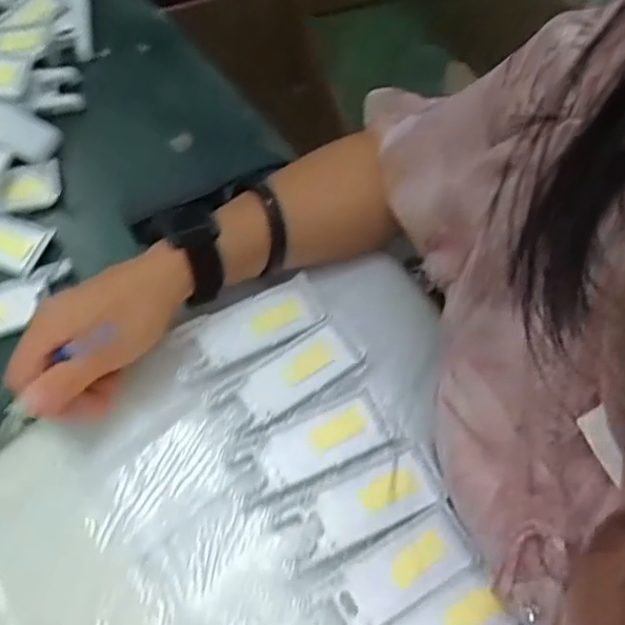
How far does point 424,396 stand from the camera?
42.4cm

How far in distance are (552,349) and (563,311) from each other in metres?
0.019

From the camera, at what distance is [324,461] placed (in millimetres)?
414

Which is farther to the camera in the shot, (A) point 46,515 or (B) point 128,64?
(B) point 128,64

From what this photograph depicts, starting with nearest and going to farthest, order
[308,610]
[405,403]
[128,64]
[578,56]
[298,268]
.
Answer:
[578,56] < [308,610] < [405,403] < [298,268] < [128,64]

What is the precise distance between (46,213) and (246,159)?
0.532 feet

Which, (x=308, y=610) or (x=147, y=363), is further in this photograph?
(x=147, y=363)

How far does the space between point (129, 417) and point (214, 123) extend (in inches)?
10.51

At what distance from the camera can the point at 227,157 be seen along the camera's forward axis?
1.804 feet

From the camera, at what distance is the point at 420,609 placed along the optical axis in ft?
1.241

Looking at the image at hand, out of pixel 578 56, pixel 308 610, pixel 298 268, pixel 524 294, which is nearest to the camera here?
pixel 578 56

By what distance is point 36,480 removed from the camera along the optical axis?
1.387ft

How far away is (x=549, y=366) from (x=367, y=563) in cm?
16.9

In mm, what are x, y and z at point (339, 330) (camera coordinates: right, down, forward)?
(18, 12, 444)

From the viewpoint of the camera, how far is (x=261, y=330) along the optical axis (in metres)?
0.452

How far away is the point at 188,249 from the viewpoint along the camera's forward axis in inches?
16.67

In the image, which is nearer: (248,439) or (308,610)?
(308,610)

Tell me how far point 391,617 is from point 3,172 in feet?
1.391

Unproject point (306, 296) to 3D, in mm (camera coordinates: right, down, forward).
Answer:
(-4, -11, 459)

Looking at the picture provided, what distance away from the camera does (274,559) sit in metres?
0.390

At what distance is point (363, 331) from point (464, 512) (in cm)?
13.4

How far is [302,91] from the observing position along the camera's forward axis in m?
1.001

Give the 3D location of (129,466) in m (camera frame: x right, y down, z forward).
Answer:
(-0.118, 0.100, 0.429)
